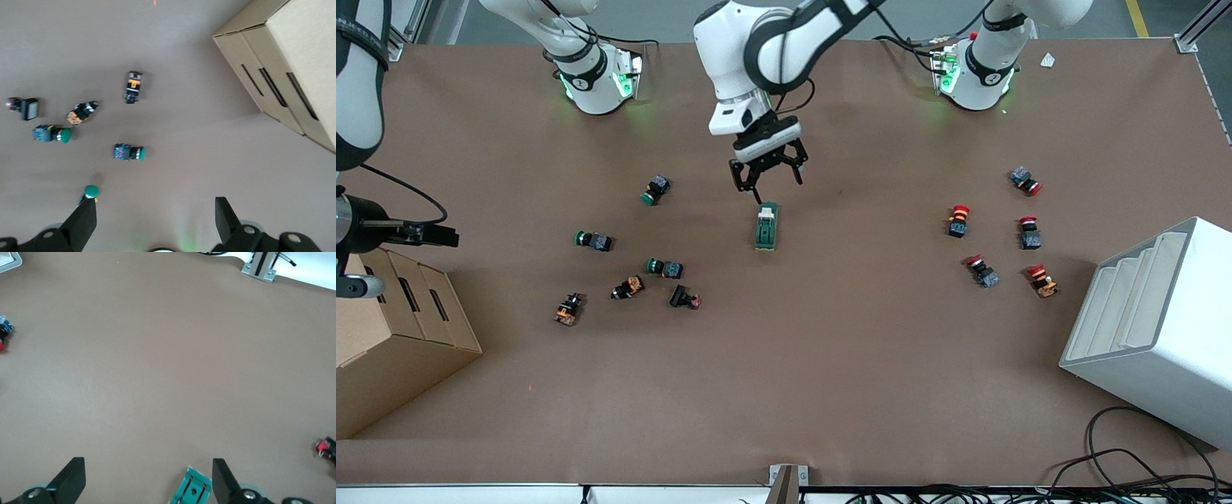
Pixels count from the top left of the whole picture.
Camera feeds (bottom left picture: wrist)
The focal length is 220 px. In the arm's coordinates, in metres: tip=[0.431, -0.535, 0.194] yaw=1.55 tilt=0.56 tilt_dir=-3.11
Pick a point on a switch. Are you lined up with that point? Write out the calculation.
Switch: at (189, 500)
Spot straight below the gripper: (161, 484)
Offset right in the picture ~ 0.040 m
Offset up in the picture ~ -0.023 m
Picture right, in the arm's axes = (cos(yaw), sin(yaw)) = (cos(1.55), sin(1.55)) = (0.021, 1.000)
Picture up, in the arm's axes = (-sin(yaw), cos(yaw)) = (-1.000, 0.021)
Move = offset right * picture right + offset up * picture up = 0.040 * (0.021, 1.000) + (-0.023) * (-1.000, 0.021) = (0.024, 0.040) m
Goal = tip + move = (0.431, -0.535) + (0.024, 0.040) = (0.455, -0.495) m
Length of the move = sqrt(0.024**2 + 0.040**2) = 0.047 m
Lined up (within 0.02 m)? 0.047 >= 0.02, so no
